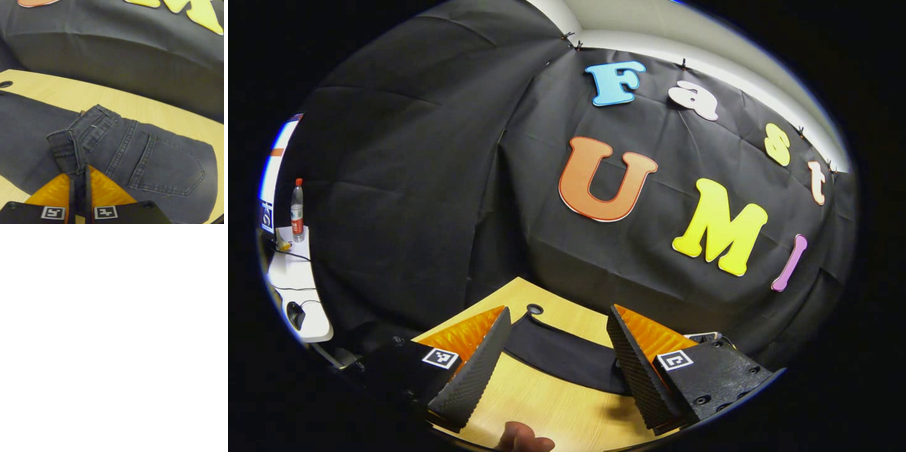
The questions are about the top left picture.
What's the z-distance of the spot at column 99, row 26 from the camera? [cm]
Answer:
approximately 43.2 cm
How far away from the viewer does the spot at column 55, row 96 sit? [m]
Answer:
approximately 0.389 m
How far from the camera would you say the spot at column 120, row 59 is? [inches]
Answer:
approximately 20.7 in
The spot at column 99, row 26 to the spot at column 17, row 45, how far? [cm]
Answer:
approximately 39.2 cm
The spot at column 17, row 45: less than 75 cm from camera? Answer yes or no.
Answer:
yes
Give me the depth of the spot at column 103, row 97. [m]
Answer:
approximately 0.459 m
